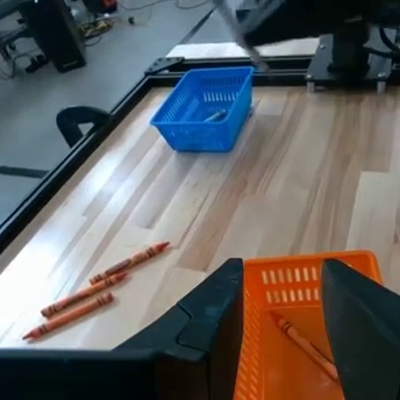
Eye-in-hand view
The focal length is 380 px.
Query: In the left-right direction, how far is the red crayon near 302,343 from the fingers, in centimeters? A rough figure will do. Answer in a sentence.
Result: Centering the tool tip on the red crayon near 302,343 calls for a sideways translation of 3 centimeters to the right.
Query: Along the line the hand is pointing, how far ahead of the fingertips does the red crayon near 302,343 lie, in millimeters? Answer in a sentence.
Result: Measured along the approach axis, the fingertips are short of the red crayon near 302,343 by 158 millimeters.
